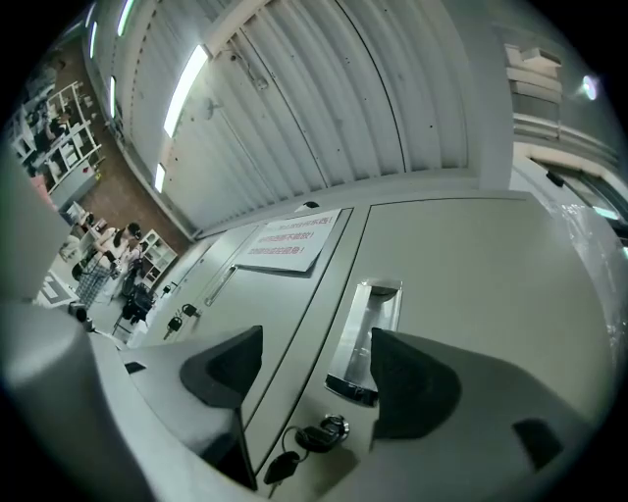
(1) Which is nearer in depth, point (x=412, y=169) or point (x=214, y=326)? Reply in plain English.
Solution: Measured from the camera, the closer of point (x=412, y=169) and point (x=214, y=326) is point (x=214, y=326).
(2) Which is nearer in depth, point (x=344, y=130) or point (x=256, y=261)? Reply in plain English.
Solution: Measured from the camera, the closer of point (x=344, y=130) and point (x=256, y=261) is point (x=256, y=261).
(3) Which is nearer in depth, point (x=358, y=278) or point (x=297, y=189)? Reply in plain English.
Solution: Measured from the camera, the closer of point (x=358, y=278) and point (x=297, y=189) is point (x=358, y=278).
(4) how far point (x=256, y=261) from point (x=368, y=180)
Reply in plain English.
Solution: Going straight from point (x=256, y=261) to point (x=368, y=180) covers 1232 millimeters.
